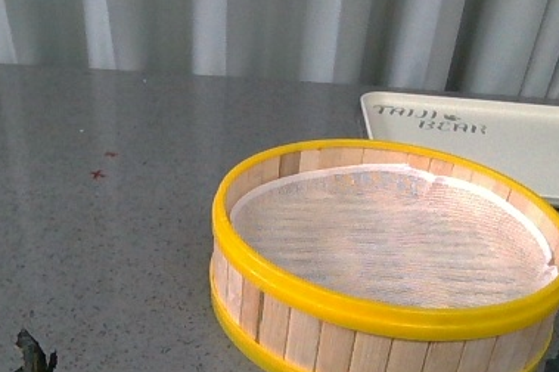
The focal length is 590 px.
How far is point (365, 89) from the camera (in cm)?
78.7
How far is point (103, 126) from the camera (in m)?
0.631
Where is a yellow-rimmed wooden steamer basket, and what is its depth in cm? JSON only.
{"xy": [421, 349], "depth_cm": 27.7}
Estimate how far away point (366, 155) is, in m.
0.450
